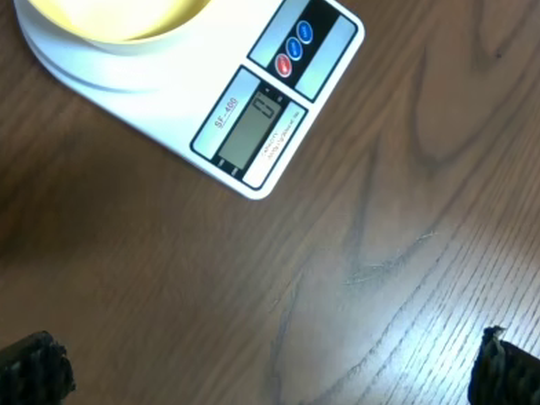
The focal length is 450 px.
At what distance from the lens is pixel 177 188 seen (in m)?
0.312

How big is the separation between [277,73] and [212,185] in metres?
0.089

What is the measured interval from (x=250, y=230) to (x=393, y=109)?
13.9 cm

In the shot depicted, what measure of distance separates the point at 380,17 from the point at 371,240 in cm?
16.9

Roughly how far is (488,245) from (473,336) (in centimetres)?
6.7

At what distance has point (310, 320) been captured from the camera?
1.023 feet

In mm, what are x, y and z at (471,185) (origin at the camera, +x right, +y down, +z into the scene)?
(151, -13, 333)

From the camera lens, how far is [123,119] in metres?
0.293

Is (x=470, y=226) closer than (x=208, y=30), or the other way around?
(x=208, y=30)

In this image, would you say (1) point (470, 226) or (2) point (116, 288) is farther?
(1) point (470, 226)

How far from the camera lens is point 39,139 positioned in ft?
1.006

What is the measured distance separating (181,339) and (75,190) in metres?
0.124

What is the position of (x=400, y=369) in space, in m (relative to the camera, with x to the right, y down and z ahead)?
(0.092, 0.118, 0.314)

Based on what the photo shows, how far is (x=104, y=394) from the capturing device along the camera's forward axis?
294 mm

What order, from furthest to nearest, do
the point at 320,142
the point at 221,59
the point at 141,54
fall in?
the point at 320,142 → the point at 221,59 → the point at 141,54

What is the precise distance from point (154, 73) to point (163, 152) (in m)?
0.055

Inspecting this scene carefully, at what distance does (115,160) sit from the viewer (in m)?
0.310

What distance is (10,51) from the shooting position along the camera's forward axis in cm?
31.1

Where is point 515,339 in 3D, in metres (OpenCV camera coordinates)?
(0.181, 0.101, 0.324)

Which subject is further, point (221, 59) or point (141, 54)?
point (221, 59)

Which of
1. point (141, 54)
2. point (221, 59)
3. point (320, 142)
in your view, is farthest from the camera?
point (320, 142)

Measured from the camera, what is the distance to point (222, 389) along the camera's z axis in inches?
11.86

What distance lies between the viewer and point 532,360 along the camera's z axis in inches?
3.35
